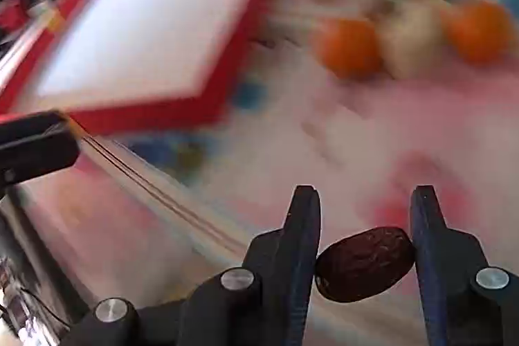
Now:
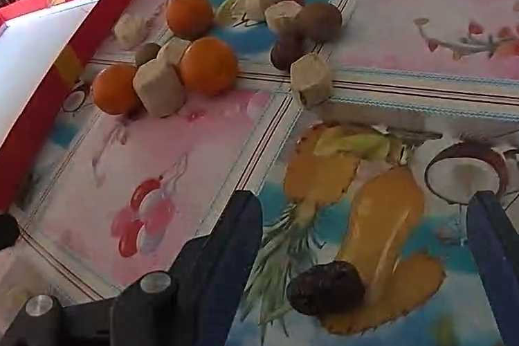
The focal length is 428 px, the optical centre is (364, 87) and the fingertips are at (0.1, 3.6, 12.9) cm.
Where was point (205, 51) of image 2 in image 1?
[482, 12]
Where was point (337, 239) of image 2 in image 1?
out of view
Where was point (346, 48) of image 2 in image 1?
out of view
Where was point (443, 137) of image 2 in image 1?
out of view
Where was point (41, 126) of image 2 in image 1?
[225, 76]
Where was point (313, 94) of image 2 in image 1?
out of view
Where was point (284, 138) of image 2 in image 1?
out of view
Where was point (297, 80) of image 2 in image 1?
out of view
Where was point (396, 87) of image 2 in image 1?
out of view
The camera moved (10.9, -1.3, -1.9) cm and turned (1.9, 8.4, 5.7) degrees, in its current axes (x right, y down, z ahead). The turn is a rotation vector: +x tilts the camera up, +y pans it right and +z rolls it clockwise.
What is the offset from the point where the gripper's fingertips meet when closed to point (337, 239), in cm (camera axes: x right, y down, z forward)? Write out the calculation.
Match in image 1: out of view, so can't triangulate
Depth by eye ≈ 15.4 cm
Right of the camera ≈ -1.0 cm
Down from the camera ≈ 5.7 cm
Offset = (right, down, depth) − fingertips = (-1.0, 5.7, 15.4) − (0.1, 3.6, 12.9) = (-1.1, 2.1, 2.5) cm
Between the fingers? no
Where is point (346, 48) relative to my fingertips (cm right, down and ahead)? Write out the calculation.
Match in image 1: out of view, so can't triangulate
Depth by eye ≈ 22.9 cm
Right of the camera = (x − centre x) × depth / focal length = (346 − 364) × 22.9 / 428 = -1.0 cm
Down from the camera = (y − centre y) × depth / focal length = (48 − 87) × 22.9 / 428 = -2.1 cm
Offset = (right, down, depth) − fingertips = (-1.0, -2.1, 22.9) − (0.1, 3.6, 12.9) = (-1.1, -5.7, 10.0) cm
Between the fingers? no
